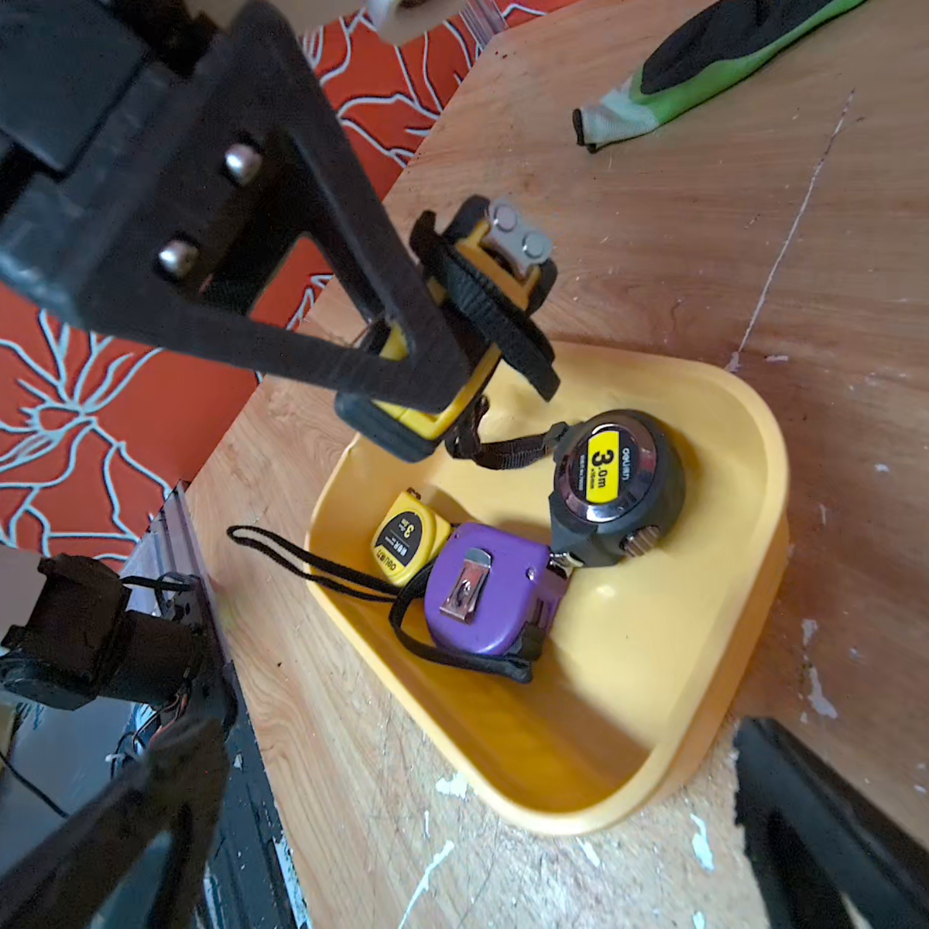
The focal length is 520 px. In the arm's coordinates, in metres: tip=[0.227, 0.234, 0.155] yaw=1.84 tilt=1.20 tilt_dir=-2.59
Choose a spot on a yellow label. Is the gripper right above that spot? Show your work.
Yellow label: pixel (603, 475)
Going straight down, the gripper lands at: (650, 793)
Gap right in the image ~ -0.010 m
Gap up in the image ~ 0.117 m
Image right, in the arm's axes = (cos(yaw), sin(yaw)) = (cos(1.84), sin(1.84)) = (-0.266, 0.964)
Image up, in the arm's axes = (-sin(yaw), cos(yaw)) = (-0.964, -0.266)
Move = gap right * image right + gap up * image up = -0.010 * (-0.266, 0.964) + 0.117 * (-0.964, -0.266) = (-0.110, -0.041) m
New position = tip + move = (0.227, 0.234) + (-0.110, -0.041) = (0.117, 0.193) m
Length of the move = sqrt((-0.110)**2 + (-0.041)**2) = 0.117 m
Lined up (within 0.02 m)? 0.117 >= 0.02, so no
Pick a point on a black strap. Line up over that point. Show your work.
Black strap: pixel (515, 669)
Going straight down, the gripper lands at: (650, 793)
Gap right in the image ~ -0.069 m
Gap up in the image ~ 0.051 m
Image right, in the arm's axes = (cos(yaw), sin(yaw)) = (cos(1.84), sin(1.84)) = (-0.266, 0.964)
Image up, in the arm's axes = (-sin(yaw), cos(yaw)) = (-0.964, -0.266)
Move = gap right * image right + gap up * image up = -0.069 * (-0.266, 0.964) + 0.051 * (-0.964, -0.266) = (-0.031, -0.080) m
New position = tip + move = (0.227, 0.234) + (-0.031, -0.080) = (0.196, 0.154) m
Length of the move = sqrt((-0.031)**2 + (-0.080)**2) = 0.086 m
Lined up before the move (within 0.02 m)? 0.086 >= 0.02, so no
